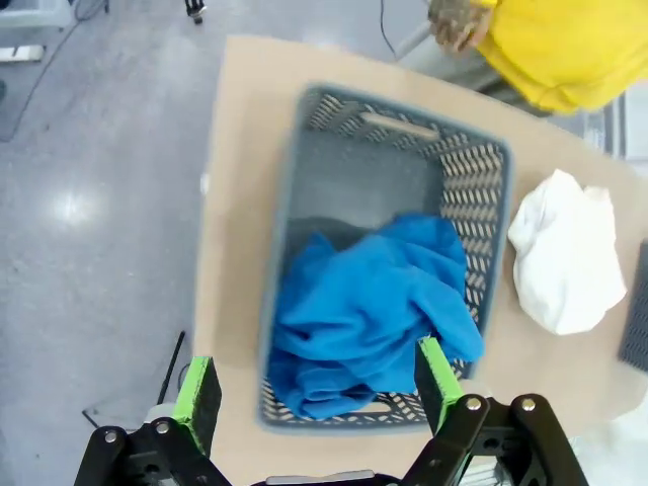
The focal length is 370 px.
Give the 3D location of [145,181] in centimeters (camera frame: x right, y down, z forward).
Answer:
(-61.6, -22.1, 115.5)

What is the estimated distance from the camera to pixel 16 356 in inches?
42.51

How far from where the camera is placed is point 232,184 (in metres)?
0.390

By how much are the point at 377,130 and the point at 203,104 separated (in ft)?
3.300

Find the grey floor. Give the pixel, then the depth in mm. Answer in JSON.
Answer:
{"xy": [70, 208], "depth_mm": 1096}

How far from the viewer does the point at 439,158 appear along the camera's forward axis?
0.421 meters

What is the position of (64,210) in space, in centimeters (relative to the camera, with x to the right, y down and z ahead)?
(-93.7, -12.9, 109.1)

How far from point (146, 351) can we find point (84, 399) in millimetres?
387

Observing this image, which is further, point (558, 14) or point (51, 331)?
point (51, 331)

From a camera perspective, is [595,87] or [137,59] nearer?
[595,87]

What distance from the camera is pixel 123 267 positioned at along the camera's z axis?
3.835ft

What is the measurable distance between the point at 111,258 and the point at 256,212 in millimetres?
1019

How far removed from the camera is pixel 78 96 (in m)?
1.050

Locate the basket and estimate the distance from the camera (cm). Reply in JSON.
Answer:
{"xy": [304, 233], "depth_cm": 40.9}

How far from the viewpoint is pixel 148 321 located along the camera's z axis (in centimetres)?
120.9

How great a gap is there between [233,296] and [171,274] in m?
0.917

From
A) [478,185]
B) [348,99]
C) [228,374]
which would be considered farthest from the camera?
[228,374]

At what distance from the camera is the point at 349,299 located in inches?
10.85

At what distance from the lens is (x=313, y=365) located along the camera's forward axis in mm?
337
